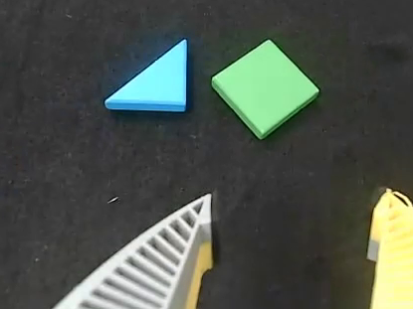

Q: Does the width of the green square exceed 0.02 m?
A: Yes.
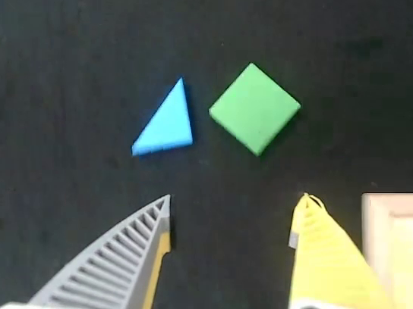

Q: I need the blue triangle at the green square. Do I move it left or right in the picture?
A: Right.
